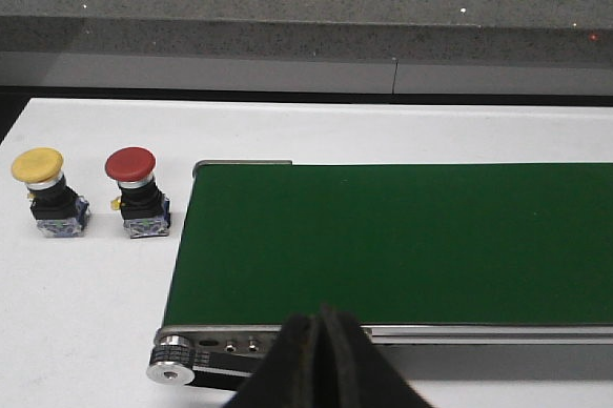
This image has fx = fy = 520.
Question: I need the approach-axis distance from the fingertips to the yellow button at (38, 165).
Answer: Looks like 30.4 cm.

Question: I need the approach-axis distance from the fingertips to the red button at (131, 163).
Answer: Looks like 30.7 cm.

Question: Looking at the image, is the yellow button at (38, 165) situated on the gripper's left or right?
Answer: The answer is left.

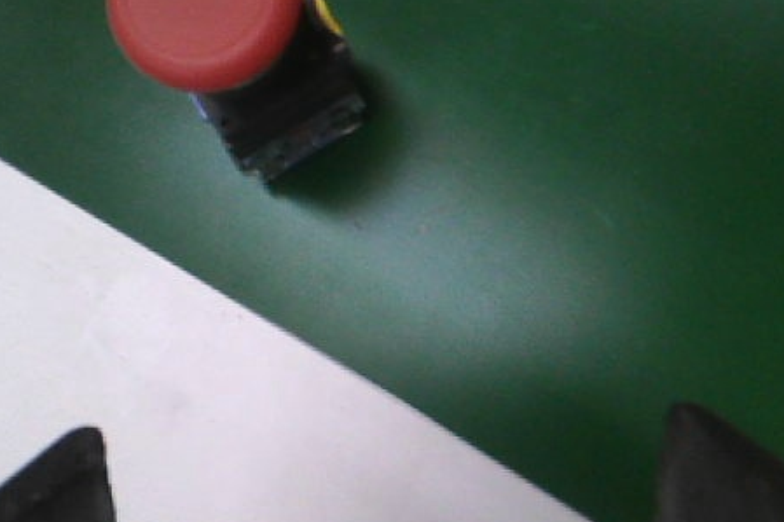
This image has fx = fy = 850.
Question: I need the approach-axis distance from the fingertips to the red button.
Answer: Looks like 6.0 cm.

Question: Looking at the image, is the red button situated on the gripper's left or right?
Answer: The answer is left.

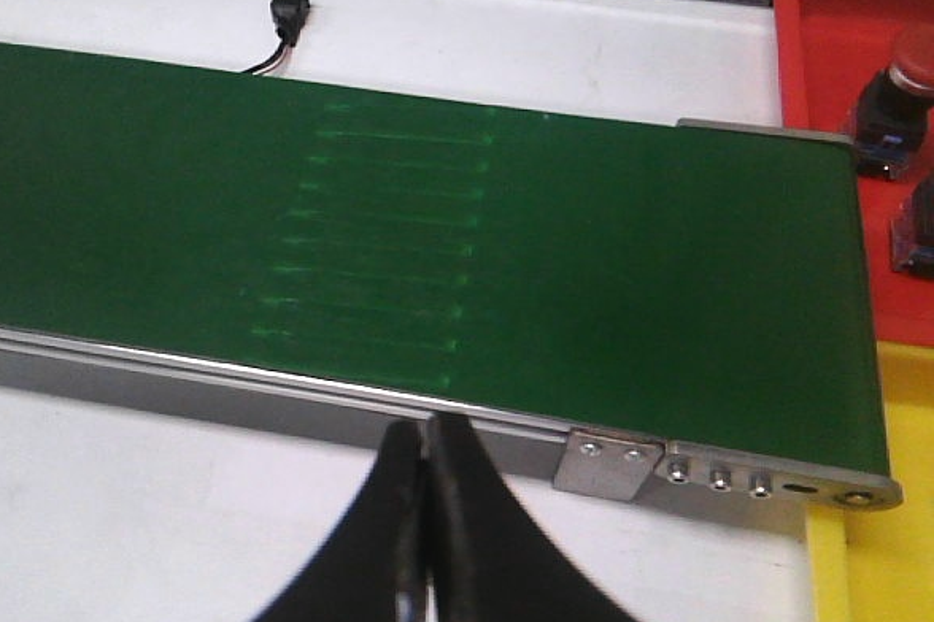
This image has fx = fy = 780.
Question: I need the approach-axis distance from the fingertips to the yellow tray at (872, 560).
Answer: Looks like 15.5 cm.

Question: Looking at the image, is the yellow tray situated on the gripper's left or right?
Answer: The answer is right.

